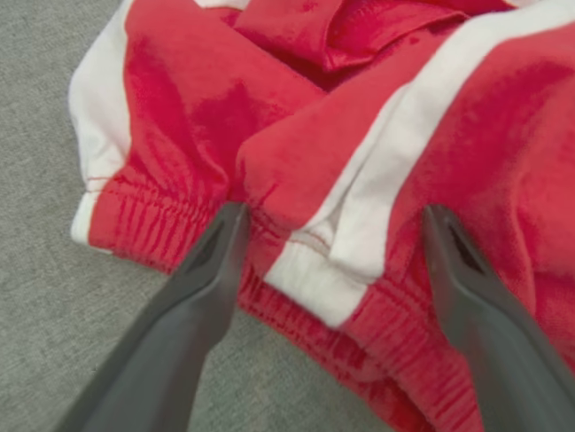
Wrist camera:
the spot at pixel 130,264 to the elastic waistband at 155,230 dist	21 mm
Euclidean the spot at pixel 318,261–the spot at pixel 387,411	47 mm
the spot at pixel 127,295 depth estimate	132 mm
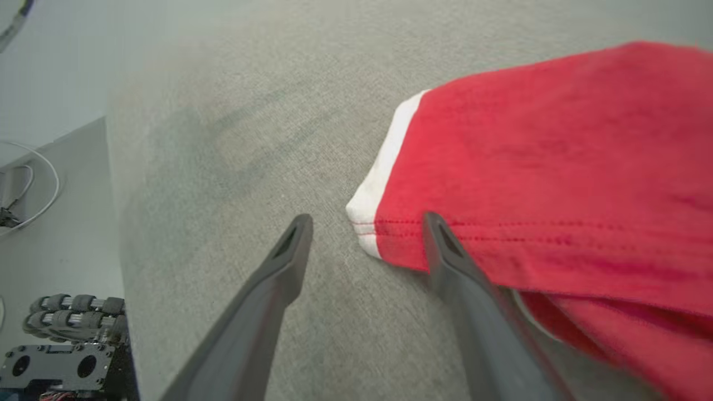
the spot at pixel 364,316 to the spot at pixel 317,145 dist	109 mm
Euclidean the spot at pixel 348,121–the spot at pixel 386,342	137 mm
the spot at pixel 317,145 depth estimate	178 mm
